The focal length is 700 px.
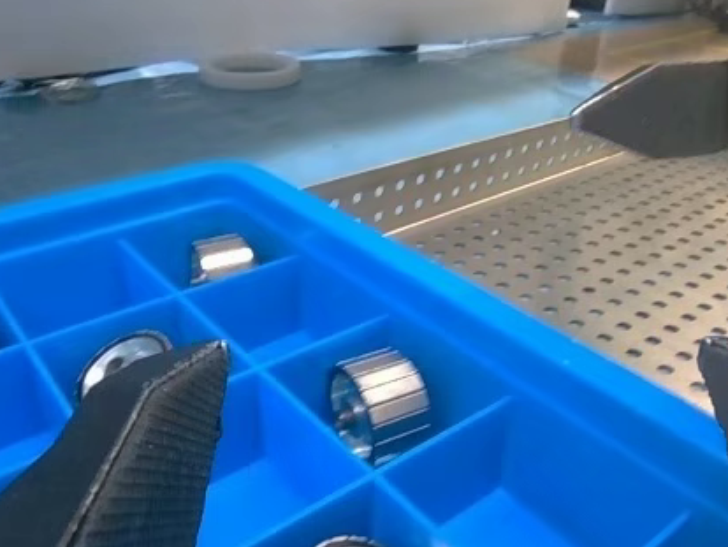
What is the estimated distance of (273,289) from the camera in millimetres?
267

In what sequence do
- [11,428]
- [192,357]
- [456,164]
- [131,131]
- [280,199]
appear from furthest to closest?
[131,131] > [456,164] > [280,199] > [11,428] > [192,357]

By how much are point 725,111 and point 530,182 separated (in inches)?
10.38

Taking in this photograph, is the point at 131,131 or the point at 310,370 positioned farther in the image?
the point at 131,131

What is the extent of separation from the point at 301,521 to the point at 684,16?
110.7 cm

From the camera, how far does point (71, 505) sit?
63 mm

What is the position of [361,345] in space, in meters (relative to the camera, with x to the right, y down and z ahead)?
(-0.001, 0.024, 0.231)

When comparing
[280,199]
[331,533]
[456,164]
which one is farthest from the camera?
[456,164]

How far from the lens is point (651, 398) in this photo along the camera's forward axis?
0.170 metres

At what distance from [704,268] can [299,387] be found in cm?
24.9

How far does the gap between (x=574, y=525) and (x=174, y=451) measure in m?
0.144

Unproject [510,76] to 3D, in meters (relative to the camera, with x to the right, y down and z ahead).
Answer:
(0.156, -0.208, 0.727)

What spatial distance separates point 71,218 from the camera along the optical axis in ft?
0.877

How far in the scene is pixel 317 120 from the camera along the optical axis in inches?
22.78

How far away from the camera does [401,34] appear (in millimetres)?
788

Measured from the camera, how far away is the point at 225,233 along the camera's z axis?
11.85 inches

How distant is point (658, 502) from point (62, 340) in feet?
0.607

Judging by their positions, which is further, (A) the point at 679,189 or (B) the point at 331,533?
(A) the point at 679,189

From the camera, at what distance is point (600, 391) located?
17.5 centimetres

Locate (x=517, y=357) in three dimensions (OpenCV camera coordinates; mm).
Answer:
(45, 24, 196)

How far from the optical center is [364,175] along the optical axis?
38.1 cm

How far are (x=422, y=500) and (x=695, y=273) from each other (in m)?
0.239
